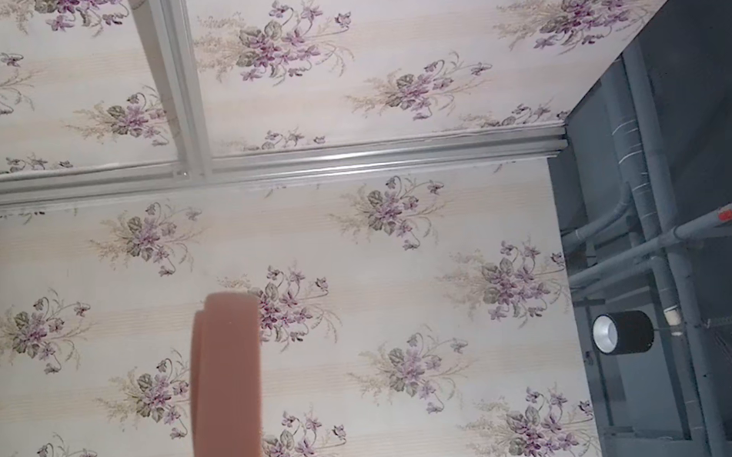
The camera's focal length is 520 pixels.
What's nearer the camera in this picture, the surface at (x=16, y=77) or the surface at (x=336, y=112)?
The surface at (x=16, y=77) is in front.
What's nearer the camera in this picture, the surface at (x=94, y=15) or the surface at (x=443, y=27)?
The surface at (x=94, y=15) is in front.
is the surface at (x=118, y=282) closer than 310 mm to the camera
Nope
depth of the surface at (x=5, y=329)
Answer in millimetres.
It's roughly 678 mm from the lens.
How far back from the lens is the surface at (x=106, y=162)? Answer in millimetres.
Estimated at 747 mm.
